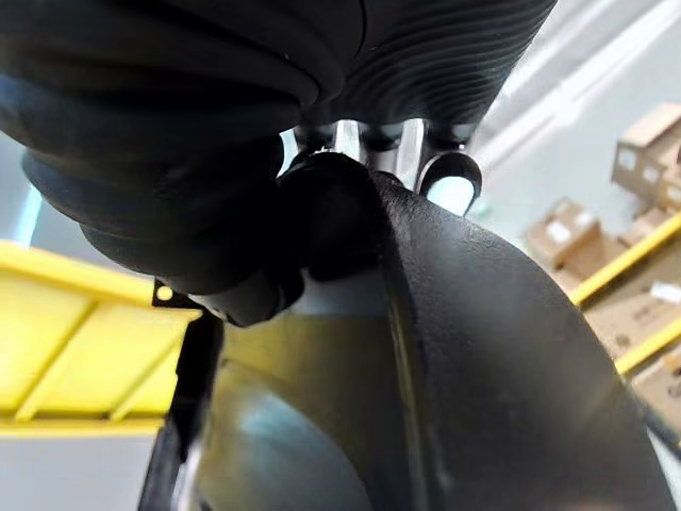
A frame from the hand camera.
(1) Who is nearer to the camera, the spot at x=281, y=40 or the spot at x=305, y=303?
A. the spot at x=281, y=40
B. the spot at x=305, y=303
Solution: A
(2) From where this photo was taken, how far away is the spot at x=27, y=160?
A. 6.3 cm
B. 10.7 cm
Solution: A
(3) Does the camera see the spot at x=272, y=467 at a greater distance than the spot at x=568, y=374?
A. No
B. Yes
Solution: B
